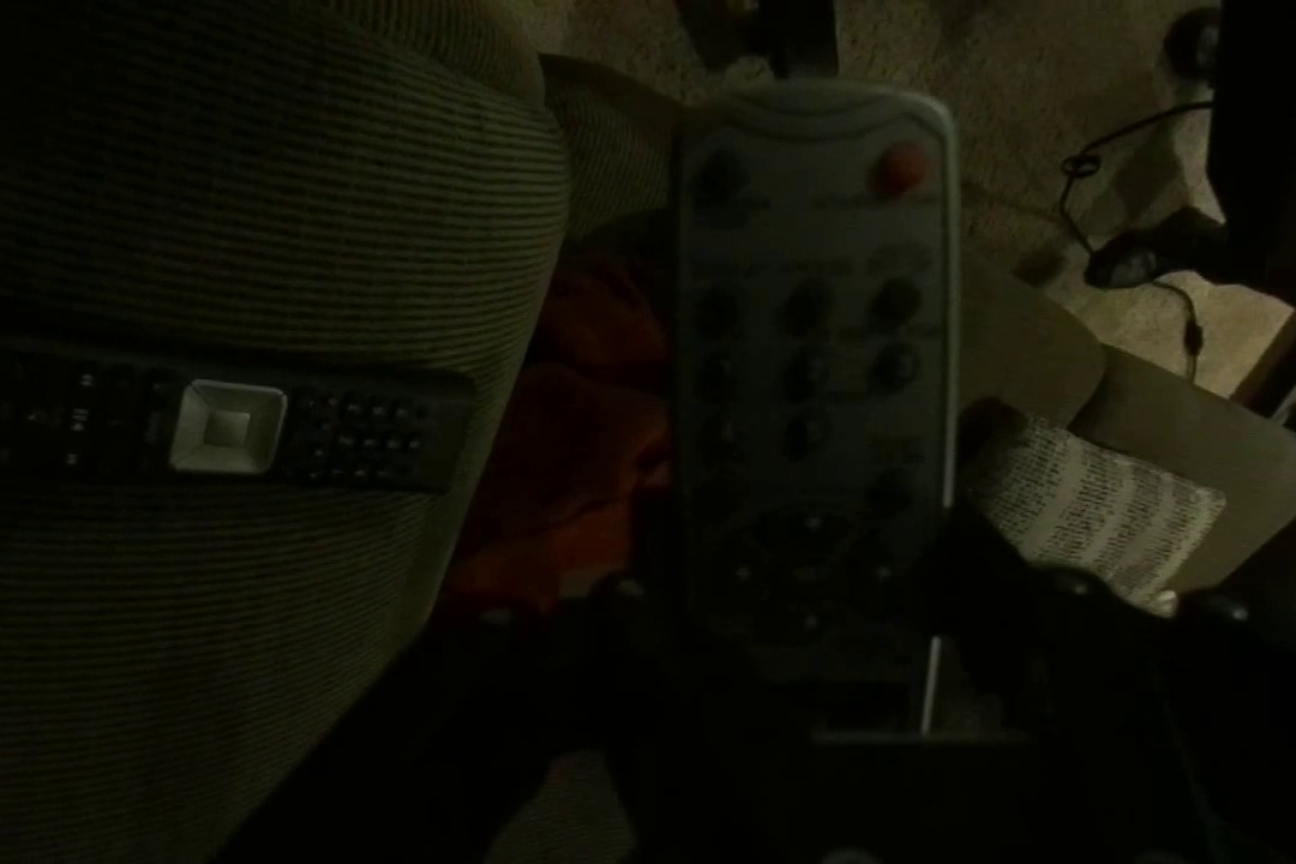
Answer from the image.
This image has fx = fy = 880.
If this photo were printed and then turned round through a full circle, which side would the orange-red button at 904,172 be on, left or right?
right
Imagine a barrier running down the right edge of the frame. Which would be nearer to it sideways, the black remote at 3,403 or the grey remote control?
the grey remote control
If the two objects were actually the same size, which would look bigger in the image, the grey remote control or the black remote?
the grey remote control
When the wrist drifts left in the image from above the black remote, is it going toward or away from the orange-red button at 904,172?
away from
